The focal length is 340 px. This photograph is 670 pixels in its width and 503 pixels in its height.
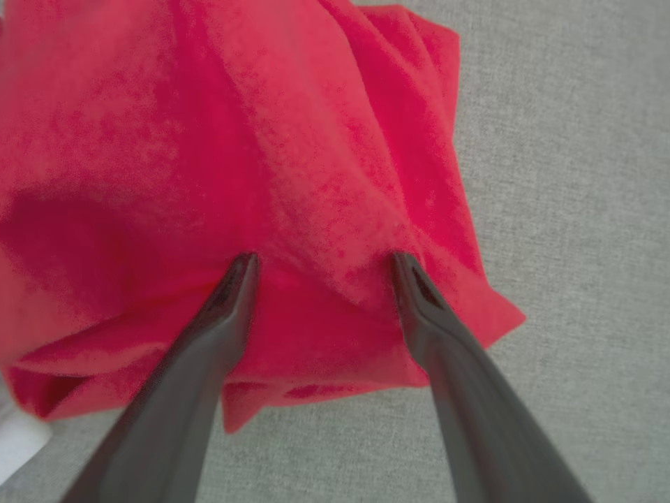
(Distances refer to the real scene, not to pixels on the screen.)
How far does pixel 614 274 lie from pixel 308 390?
0.451ft

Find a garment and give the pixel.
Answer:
(146, 174)

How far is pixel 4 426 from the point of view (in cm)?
10.8

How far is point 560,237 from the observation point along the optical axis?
146 millimetres

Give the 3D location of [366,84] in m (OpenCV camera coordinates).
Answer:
(0.011, -0.060, 0.122)

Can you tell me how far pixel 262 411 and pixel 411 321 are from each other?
0.081m

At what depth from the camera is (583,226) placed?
0.148 metres

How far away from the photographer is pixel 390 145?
12.7 centimetres

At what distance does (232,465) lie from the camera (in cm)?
13.3

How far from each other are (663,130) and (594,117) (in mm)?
36

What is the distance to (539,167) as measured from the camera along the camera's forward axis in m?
0.145

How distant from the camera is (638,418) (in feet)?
0.507

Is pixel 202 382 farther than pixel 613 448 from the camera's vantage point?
No

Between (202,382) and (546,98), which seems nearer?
(202,382)

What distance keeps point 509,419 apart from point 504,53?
0.477 feet

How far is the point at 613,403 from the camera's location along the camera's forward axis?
0.499ft

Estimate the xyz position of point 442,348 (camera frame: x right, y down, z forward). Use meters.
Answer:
(0.023, 0.021, 0.075)
